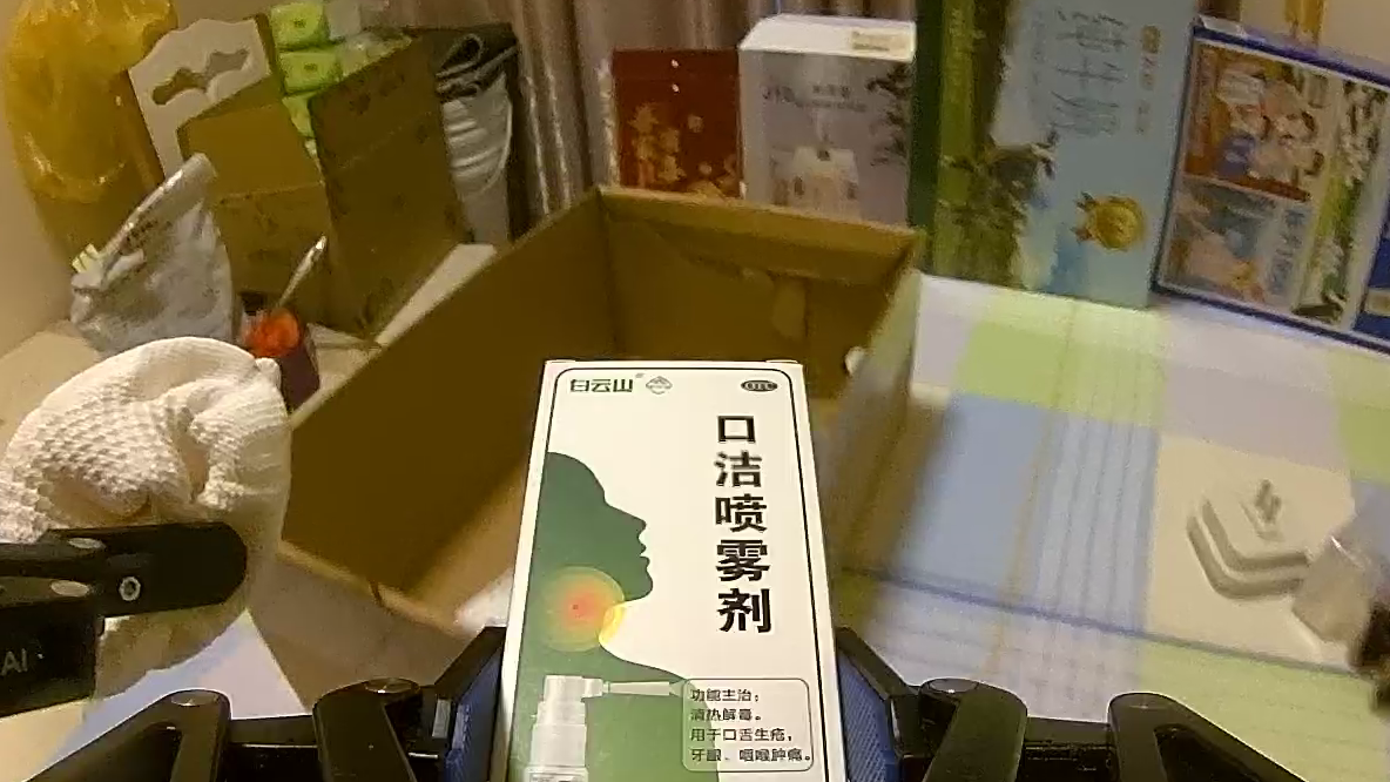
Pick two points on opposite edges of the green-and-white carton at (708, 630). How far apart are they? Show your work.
Real size ≈ 4.8 cm
Opposite edges: (508, 628), (831, 632)
Size in the image = √((831 - 508)² + (632 - 628)²) = 323 px
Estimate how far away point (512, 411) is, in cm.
52.3
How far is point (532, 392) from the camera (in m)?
0.538
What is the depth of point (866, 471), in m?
0.448
